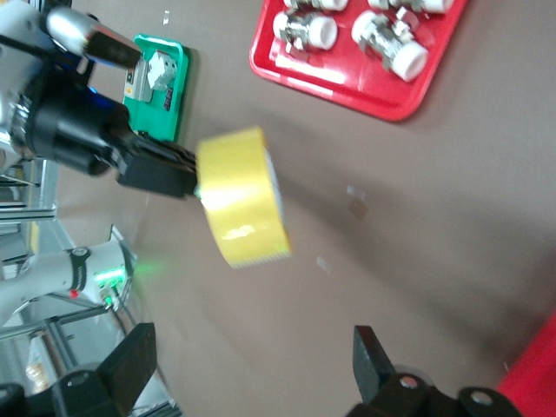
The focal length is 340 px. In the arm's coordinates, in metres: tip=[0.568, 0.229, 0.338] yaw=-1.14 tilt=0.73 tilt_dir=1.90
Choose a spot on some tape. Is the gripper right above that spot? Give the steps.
Tape: pixel (238, 193)
Where the gripper would land: (451, 245)
Error right in the image: about -0.100 m
Error up in the image: about 0.068 m
Image right, in the arm's axes = (cos(yaw), sin(yaw)) = (cos(-1.14), sin(-1.14)) = (0.418, -0.909)
Image up, in the arm's axes = (-sin(yaw), cos(yaw)) = (0.909, 0.418)
Move = error right * image right + error up * image up = -0.100 * (0.418, -0.909) + 0.068 * (0.909, 0.418) = (0.020, 0.119) m
New position = tip + move = (0.568, 0.229) + (0.020, 0.119) = (0.588, 0.348) m
Length of the move = sqrt(0.020^2 + 0.119^2) = 0.121 m
Lined up (within 0.02 m)? 0.121 >= 0.02, so no
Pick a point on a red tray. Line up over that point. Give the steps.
Red tray: pixel (340, 76)
Where the gripper would land: (451, 245)
Error right in the image: about -0.155 m
Error up in the image: about 0.244 m
Image right, in the arm's axes = (cos(yaw), sin(yaw)) = (cos(-1.14), sin(-1.14)) = (0.418, -0.909)
Image up, in the arm's axes = (-sin(yaw), cos(yaw)) = (0.909, 0.418)
Move = error right * image right + error up * image up = -0.155 * (0.418, -0.909) + 0.244 * (0.909, 0.418) = (0.157, 0.243) m
New position = tip + move = (0.568, 0.229) + (0.157, 0.243) = (0.725, 0.472) m
Length of the move = sqrt(0.157^2 + 0.243^2) = 0.289 m
Lined up before the move (within 0.02 m)? 0.289 >= 0.02, so no
